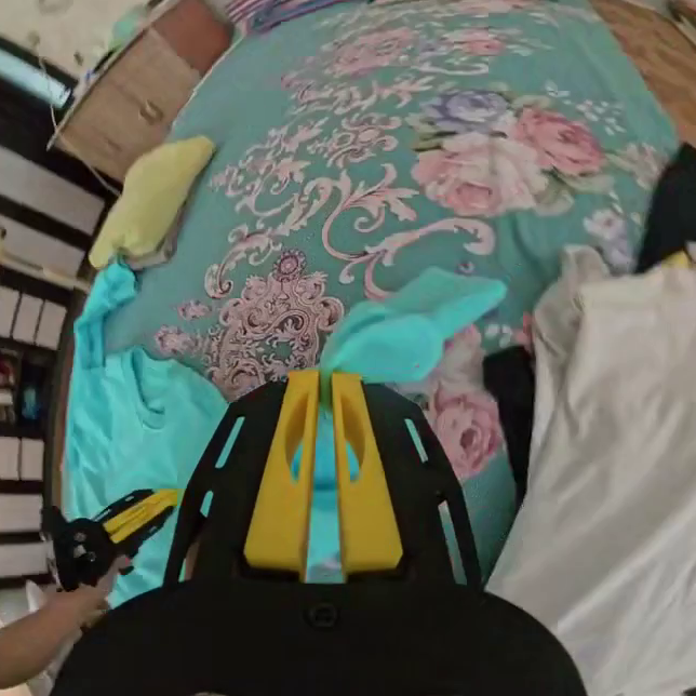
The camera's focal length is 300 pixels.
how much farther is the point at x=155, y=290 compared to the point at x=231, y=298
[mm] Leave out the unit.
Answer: 127
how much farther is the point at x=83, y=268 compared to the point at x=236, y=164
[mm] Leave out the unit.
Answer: 1881
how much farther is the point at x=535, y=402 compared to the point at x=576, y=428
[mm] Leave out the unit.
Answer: 40
